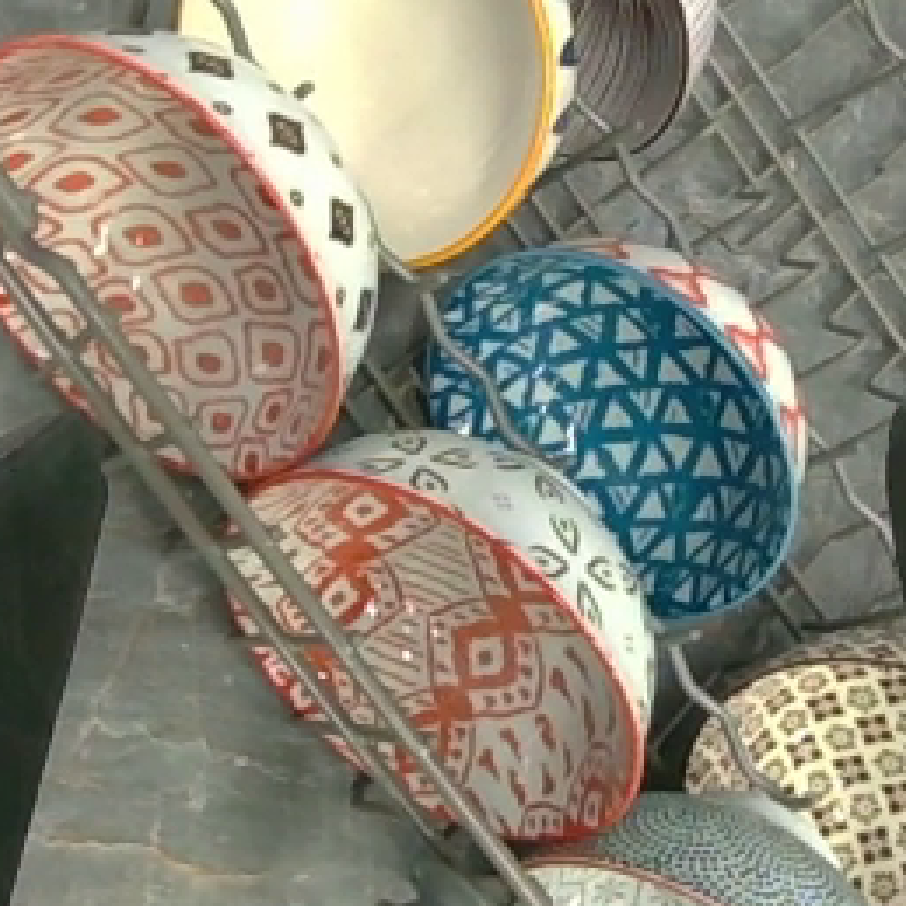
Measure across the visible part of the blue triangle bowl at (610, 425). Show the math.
Real size ≈ 11.3 cm
Edges: (465, 278), (786, 559)
Apparent size = √((786 - 465)² + (559 - 278)²) = 427 px
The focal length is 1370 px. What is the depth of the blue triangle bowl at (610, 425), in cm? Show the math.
Depth = focal length · real size / apparent size = 1370 · 11.3 / 427 = 36.3 cm
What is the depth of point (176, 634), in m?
0.365
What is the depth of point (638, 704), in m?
0.301
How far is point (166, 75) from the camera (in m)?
0.281
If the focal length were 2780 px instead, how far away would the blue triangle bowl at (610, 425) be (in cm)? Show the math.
Depth = focal length · real size / apparent size = 2780 · 11.3 / 427 = 73.6 cm
